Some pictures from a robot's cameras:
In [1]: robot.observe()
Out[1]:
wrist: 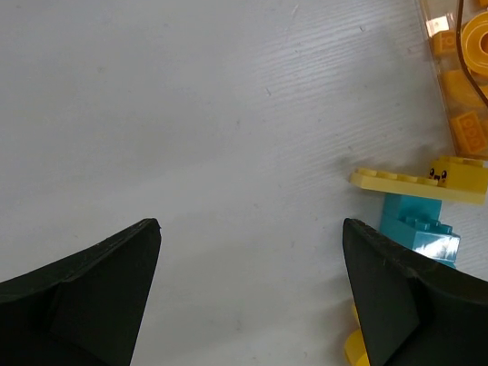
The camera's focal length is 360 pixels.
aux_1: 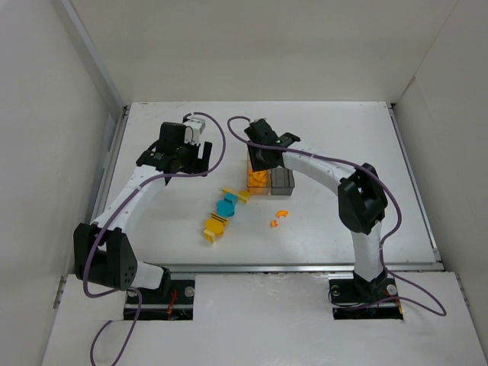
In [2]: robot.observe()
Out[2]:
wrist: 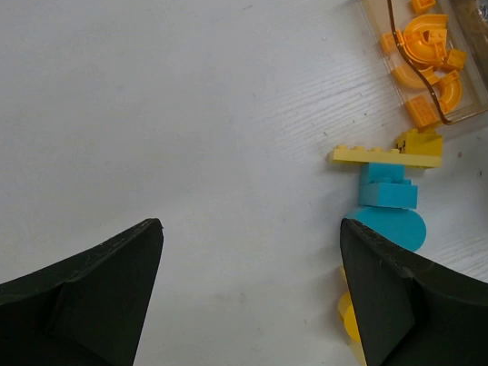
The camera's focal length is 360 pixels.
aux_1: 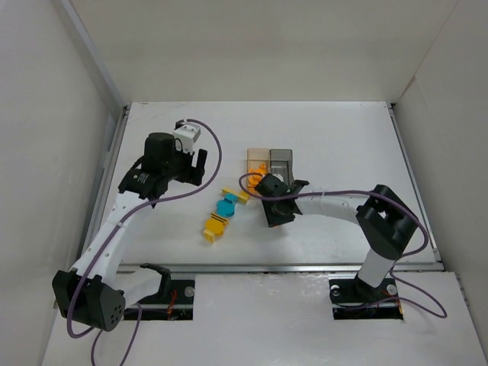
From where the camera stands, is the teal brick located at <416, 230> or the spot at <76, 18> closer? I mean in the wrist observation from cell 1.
the teal brick located at <416, 230>
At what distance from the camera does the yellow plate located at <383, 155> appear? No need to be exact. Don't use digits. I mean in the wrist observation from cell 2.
three hundred seven millimetres
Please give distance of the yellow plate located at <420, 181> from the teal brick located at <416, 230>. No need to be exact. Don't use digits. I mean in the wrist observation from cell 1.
fifty-two millimetres
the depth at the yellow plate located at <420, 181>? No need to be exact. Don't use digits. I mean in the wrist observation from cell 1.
two hundred sixty-five millimetres
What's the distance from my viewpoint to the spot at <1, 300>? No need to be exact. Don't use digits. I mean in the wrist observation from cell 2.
seventy millimetres
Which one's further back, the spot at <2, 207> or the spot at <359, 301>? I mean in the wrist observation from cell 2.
the spot at <2, 207>
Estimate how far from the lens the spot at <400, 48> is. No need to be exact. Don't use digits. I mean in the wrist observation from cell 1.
two hundred seventy-five millimetres
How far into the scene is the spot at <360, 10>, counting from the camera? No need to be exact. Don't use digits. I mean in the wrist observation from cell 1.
two hundred seventy-three millimetres
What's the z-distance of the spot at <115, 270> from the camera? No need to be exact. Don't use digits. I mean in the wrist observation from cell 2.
one hundred five millimetres
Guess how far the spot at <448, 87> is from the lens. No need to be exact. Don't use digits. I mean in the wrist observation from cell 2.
three hundred twenty-eight millimetres
